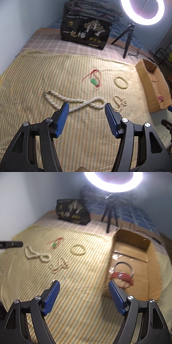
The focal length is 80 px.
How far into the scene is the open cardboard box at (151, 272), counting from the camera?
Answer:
21cm
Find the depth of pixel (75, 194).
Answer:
82cm
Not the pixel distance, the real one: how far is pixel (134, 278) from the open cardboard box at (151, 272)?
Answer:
7cm
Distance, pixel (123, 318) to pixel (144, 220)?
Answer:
88cm
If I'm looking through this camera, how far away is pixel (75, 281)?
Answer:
23cm
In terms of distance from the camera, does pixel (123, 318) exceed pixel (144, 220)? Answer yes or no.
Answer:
no
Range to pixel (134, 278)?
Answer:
22cm
